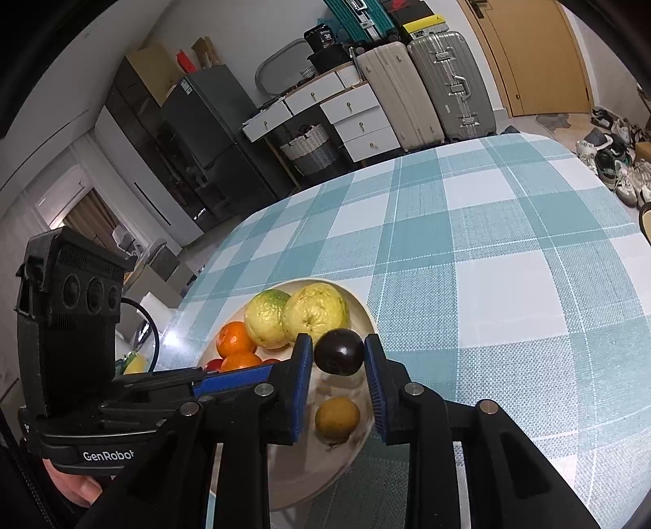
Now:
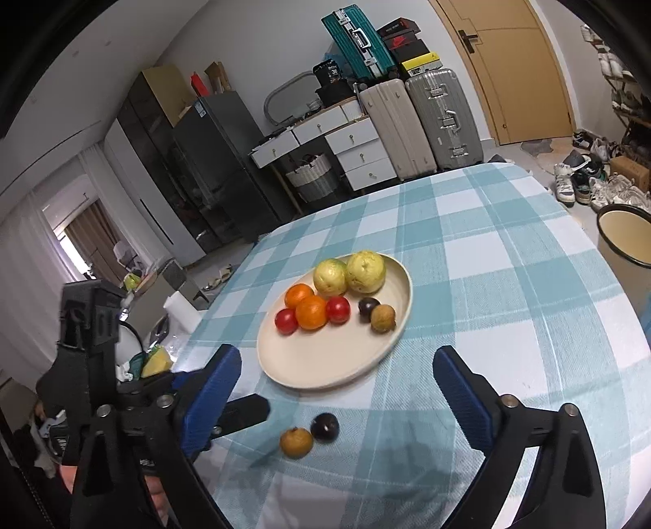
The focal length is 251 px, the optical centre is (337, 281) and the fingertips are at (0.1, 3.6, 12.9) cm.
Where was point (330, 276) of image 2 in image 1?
[263, 325]
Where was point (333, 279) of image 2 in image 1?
[266, 330]
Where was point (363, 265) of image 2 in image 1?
[305, 320]
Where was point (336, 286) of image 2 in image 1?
[271, 340]
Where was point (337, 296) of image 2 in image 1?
[278, 348]
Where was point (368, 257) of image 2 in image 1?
[313, 303]
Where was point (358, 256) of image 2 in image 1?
[298, 300]
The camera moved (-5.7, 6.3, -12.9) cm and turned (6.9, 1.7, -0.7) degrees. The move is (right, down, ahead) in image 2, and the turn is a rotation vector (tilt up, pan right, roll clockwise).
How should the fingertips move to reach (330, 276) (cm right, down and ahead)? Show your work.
In image 1: (263, 325)
Lens distortion: small
Without the rotation = (263, 325) rotated by (-6.9, -1.7, 0.7) degrees = (252, 357)
Disparity in y = 357 − 276 = 81 px
Pixels from centre = 357 − 281 = 76 px
Depth = (focal length × move down − pixels from centre × move ahead) ÷ disparity = (251 × 6.3 − 76 × (-12.9)) ÷ 81 = (1581.3 − (-980.4)) ÷ 81 = 2561.7 ÷ 81 = 31.6 cm
Right of the camera = (x − centre x) × depth ÷ focal length = (330 − 337) × 31.6 ÷ 251 = -0.9 cm
Down from the camera = (y − centre y) × depth ÷ focal length = (276 − 281) × 31.6 ÷ 251 = -0.6 cm
From the fingertips = (right, down, depth) − fingertips = (-0.9, -0.6, 31.6) − (0.1, 3.6, 12.9) = (-1.0, -4.2, 18.7) cm
Between the fingers? no
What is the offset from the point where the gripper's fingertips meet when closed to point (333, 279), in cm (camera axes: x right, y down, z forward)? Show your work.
In image 1: (266, 330)
Lens distortion: small
Without the rotation = (266, 330) rotated by (-6.9, -1.7, 0.7) degrees = (255, 362)
Disparity in y = 362 − 279 = 83 px
Pixels from centre = 362 − 281 = 81 px
Depth = (focal length × move down − pixels from centre × move ahead) ÷ disparity = (251 × 6.3 − 81 × (-12.9)) ÷ 83 = (1581.3 − (-1044.9)) ÷ 83 = 2626.2 ÷ 83 = 31.6 cm
Right of the camera = (x − centre x) × depth ÷ focal length = (333 − 337) × 31.6 ÷ 251 = -0.5 cm
Down from the camera = (y − centre y) × depth ÷ focal length = (279 − 281) × 31.6 ÷ 251 = -0.3 cm
From the fingertips = (right, down, depth) − fingertips = (-0.5, -0.3, 31.6) − (0.1, 3.6, 12.9) = (-0.6, -3.9, 18.7) cm
Between the fingers? no
